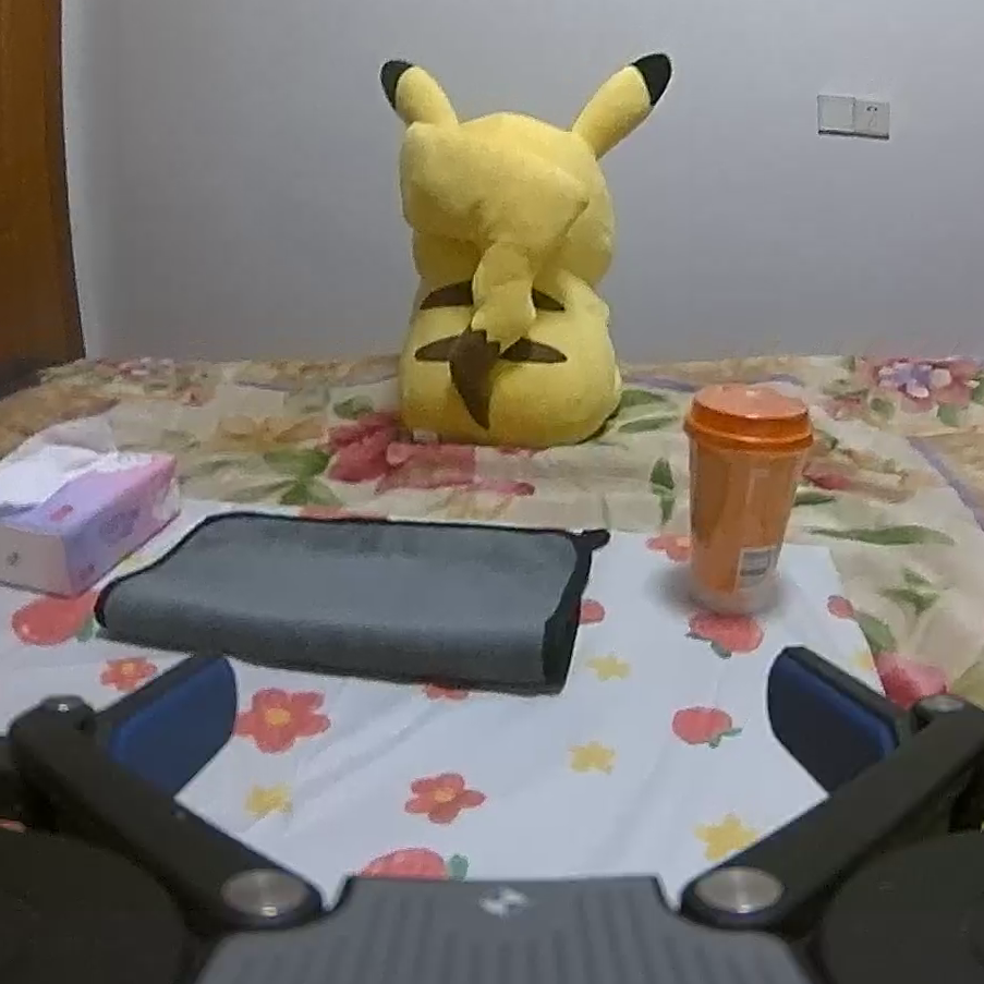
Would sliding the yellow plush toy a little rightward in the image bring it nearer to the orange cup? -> yes
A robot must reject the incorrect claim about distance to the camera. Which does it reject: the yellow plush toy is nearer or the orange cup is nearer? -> the yellow plush toy is nearer
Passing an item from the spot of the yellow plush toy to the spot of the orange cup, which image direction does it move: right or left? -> right
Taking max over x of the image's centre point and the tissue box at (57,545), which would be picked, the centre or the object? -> the centre
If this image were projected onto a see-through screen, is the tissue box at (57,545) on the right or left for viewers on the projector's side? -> left
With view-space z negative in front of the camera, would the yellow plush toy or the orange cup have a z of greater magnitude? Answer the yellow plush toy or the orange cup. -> the yellow plush toy
